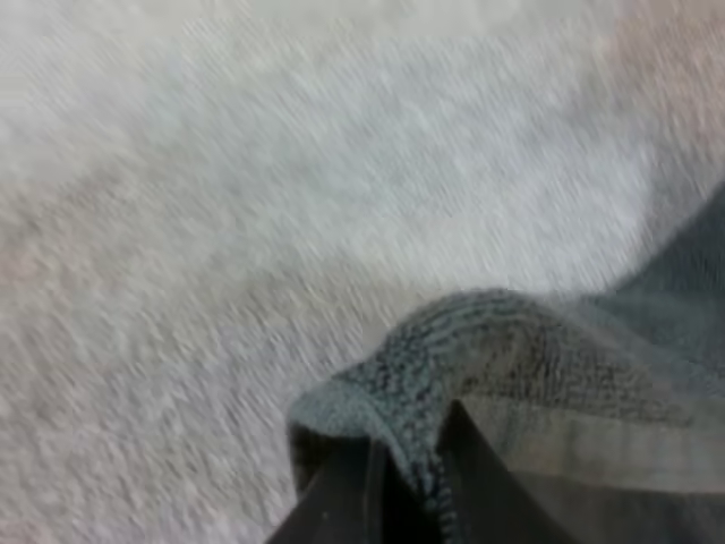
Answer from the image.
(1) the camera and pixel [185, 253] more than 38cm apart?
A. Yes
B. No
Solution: B
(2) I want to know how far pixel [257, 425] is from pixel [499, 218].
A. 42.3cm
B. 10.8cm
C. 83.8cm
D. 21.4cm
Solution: B
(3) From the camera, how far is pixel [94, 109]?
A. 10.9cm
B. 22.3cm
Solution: B
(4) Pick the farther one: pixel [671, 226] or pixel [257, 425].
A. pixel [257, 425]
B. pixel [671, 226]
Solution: B
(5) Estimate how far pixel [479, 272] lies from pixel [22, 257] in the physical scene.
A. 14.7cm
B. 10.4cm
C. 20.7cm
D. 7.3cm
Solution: A
